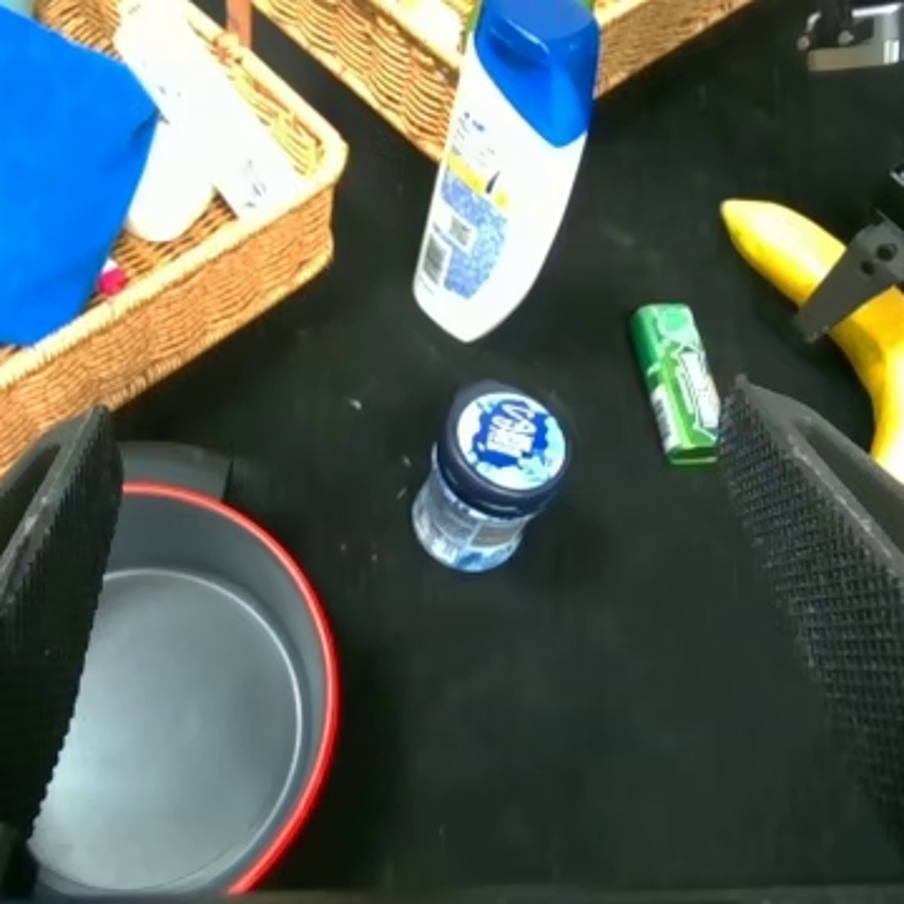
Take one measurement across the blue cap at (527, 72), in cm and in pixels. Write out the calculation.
Real span ≈ 3.8 cm
Endpoints: (488, 72), (596, 72)
Span in pixels = 596 - 488 = 108 px
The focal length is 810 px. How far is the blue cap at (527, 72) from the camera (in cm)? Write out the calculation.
Distance from the camera = focal length × real span / span in pixels = 810 × 3.8 / 108 = 28.5 cm
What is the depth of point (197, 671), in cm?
32.3
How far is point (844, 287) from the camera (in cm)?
37.3
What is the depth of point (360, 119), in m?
0.478
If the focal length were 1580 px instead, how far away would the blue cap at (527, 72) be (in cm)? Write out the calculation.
Distance from the camera = focal length × real span / span in pixels = 1580 × 3.8 / 108 = 55.6 cm
